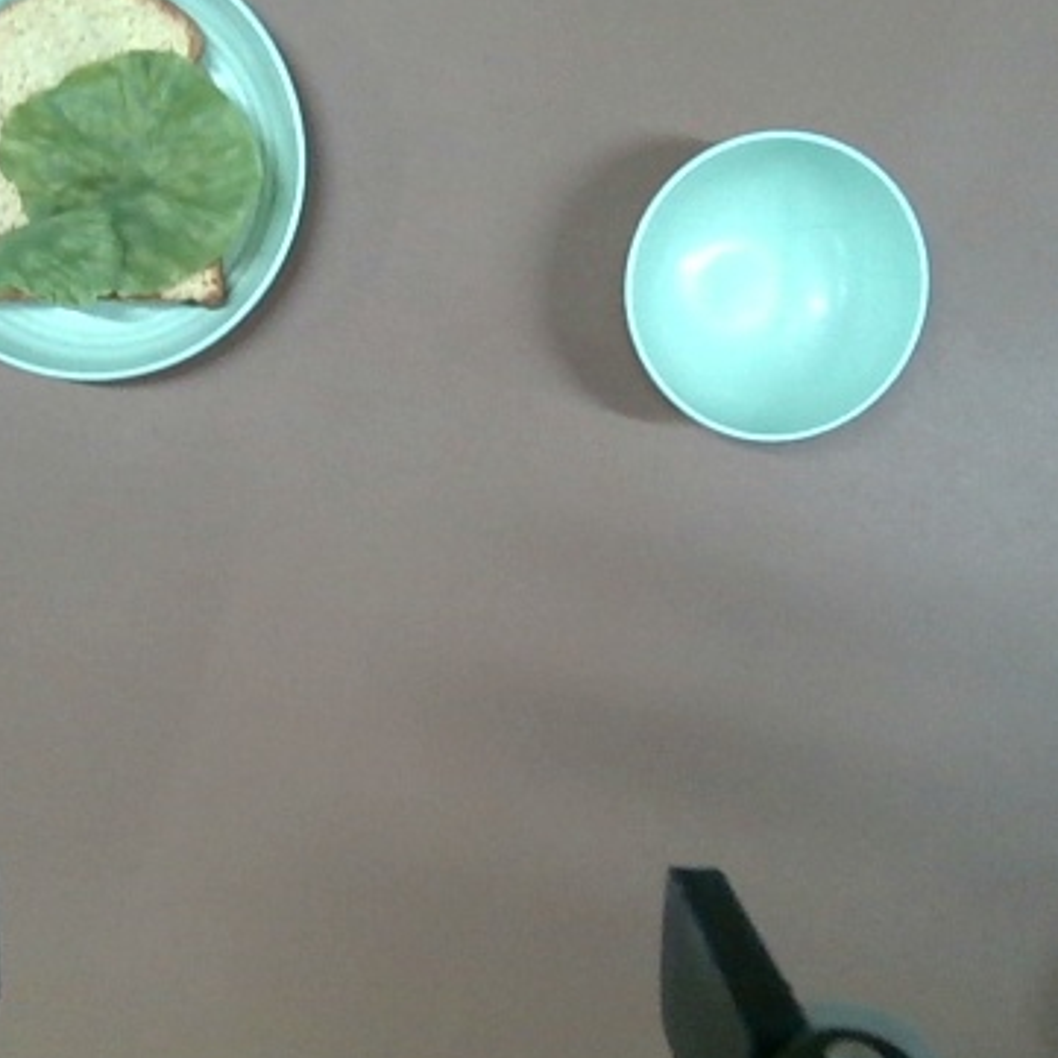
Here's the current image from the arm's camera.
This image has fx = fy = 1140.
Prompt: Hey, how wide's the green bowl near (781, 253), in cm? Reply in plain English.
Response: My estimate is 13.3 cm.

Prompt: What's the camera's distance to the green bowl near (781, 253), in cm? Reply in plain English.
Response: Around 54.0 cm.

